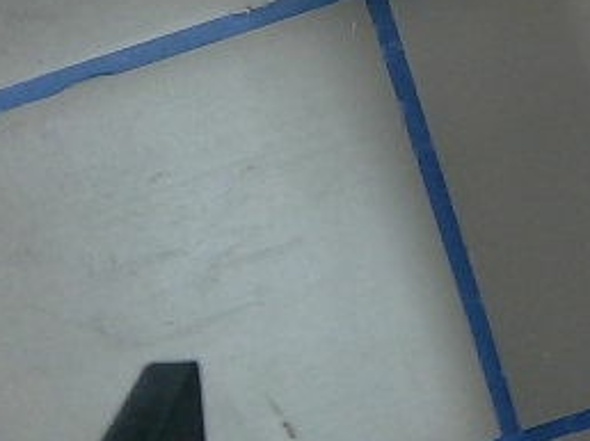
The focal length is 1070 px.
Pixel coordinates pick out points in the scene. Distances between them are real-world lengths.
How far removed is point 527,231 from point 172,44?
18.4cm

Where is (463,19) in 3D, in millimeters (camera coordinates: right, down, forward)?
(74, -90, 469)

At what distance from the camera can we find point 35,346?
1.725 feet

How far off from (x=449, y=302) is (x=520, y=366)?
1.93 inches

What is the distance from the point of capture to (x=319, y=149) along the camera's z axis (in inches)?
19.32

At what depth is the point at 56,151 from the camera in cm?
49.6

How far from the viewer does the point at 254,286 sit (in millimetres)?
513

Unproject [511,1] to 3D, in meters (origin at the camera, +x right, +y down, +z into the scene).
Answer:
(0.096, -0.098, 0.466)

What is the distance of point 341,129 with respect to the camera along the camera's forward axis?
0.487 meters

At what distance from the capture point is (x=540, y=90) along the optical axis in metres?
0.478

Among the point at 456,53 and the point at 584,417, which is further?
the point at 584,417

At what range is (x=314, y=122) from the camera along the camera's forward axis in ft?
1.598

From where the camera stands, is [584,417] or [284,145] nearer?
[284,145]

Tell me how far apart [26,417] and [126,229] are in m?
0.105

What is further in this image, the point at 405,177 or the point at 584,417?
the point at 584,417

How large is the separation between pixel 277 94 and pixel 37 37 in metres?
0.106

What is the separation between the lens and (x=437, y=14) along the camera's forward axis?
18.47 inches

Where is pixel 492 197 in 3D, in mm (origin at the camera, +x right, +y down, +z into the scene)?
(92, -10, 495)

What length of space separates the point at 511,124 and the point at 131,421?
0.379 metres

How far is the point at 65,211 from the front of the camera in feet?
1.655

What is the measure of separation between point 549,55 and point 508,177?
0.197 feet
